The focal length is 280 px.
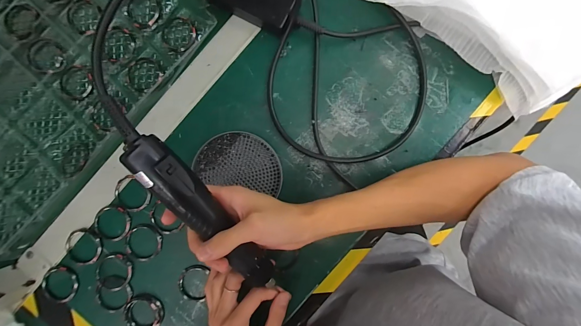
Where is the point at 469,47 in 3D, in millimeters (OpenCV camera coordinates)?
(217, -141, 346)

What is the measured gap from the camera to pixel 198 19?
1.233 feet

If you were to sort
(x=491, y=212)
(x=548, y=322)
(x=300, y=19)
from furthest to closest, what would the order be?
(x=300, y=19)
(x=491, y=212)
(x=548, y=322)

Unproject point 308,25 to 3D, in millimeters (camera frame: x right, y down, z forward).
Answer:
(22, -172, 353)

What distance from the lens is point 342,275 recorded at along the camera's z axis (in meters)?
0.372

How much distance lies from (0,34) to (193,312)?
463 mm

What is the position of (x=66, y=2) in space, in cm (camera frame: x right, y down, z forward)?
(-30.9, -22.2, 39.2)

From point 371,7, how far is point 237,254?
389mm

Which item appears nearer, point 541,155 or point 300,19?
point 300,19

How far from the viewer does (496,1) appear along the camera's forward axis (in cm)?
34.5

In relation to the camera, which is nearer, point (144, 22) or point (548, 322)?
point (548, 322)

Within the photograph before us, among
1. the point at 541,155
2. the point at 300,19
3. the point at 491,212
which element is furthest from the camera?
the point at 541,155

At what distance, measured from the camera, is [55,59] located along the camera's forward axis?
39.0 cm

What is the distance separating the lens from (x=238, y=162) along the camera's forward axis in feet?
1.214

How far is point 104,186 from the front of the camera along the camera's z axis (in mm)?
377

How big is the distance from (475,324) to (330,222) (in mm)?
146

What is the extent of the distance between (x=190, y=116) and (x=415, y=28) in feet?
1.040

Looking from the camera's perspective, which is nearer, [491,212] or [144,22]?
[491,212]

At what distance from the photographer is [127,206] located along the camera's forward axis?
384 mm

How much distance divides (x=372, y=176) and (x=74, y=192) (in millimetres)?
403

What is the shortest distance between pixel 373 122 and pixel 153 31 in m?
0.319

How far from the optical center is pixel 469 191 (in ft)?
1.006

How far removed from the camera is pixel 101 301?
37.4cm
